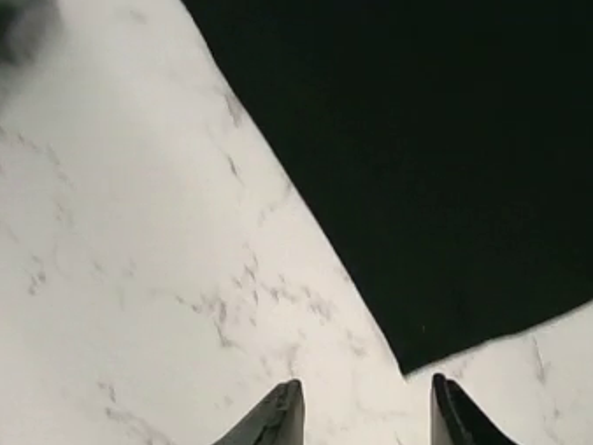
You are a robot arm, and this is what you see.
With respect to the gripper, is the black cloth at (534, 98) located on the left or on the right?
Confirmed: right.
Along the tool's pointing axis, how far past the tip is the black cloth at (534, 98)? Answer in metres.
About 0.097 metres, forward only.
